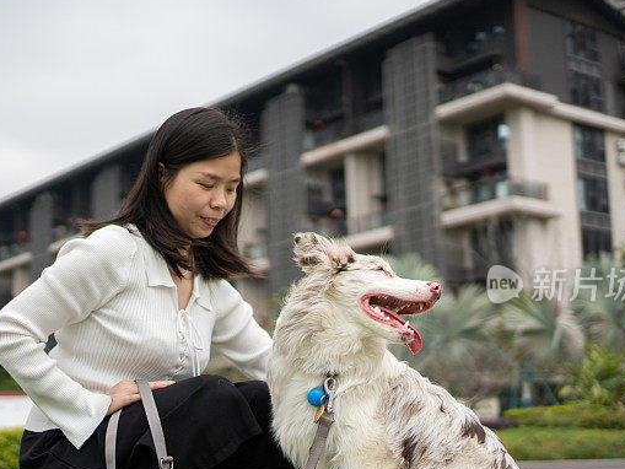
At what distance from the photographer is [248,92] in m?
42.1

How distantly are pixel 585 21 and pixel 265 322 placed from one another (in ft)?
70.4

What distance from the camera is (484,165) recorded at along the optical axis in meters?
33.5

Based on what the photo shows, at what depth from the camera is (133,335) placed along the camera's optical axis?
11.6 feet

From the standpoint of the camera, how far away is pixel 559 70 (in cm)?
3586

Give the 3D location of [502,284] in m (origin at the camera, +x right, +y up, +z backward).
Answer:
(6.43, -1.70, -27.01)

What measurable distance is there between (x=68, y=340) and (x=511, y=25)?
33.5 meters

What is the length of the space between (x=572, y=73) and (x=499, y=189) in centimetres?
814

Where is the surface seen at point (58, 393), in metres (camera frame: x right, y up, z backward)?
(-1.08, -0.67, -3.24)

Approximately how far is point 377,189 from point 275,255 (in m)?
6.00

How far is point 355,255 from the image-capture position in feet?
11.6

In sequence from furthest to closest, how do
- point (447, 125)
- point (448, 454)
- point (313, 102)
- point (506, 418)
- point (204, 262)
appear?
point (313, 102), point (447, 125), point (506, 418), point (204, 262), point (448, 454)

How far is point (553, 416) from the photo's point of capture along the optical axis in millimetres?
20302

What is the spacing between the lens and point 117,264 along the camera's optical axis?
11.4 ft

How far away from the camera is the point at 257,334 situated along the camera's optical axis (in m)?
4.32

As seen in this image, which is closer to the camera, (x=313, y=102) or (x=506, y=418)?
(x=506, y=418)

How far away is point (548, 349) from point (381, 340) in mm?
21693

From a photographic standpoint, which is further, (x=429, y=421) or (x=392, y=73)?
(x=392, y=73)

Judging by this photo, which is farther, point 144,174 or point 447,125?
point 447,125

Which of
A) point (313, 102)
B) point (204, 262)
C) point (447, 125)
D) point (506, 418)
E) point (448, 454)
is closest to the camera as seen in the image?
point (448, 454)

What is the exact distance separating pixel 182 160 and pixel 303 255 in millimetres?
718

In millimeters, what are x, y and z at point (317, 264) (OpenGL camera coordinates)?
(21, -134, -3494)

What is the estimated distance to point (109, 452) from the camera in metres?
3.20
